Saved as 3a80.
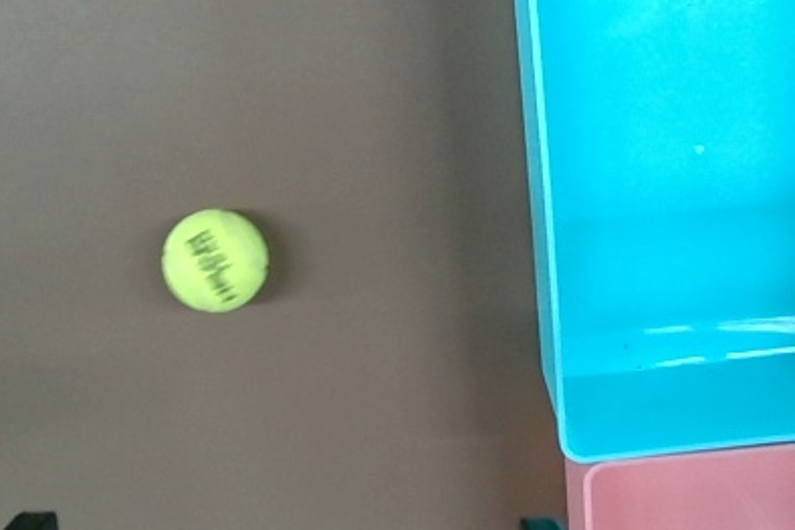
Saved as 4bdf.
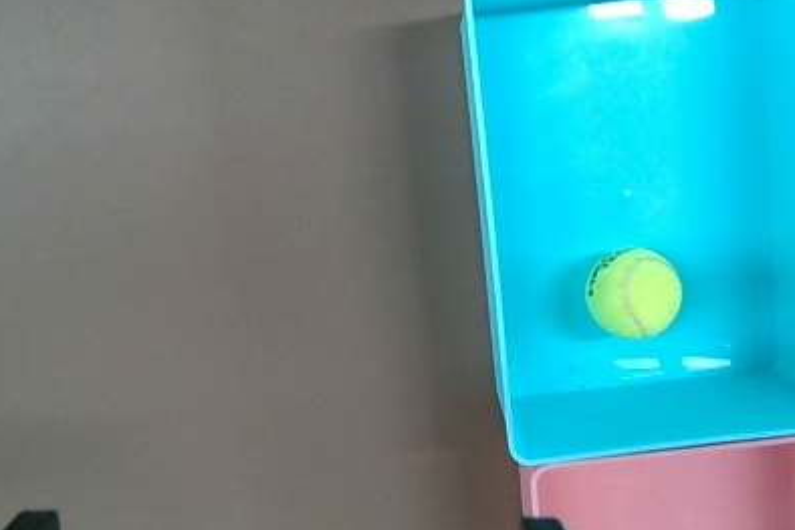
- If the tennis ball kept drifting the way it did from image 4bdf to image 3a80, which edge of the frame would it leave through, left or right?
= left
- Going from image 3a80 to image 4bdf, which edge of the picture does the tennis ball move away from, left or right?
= left
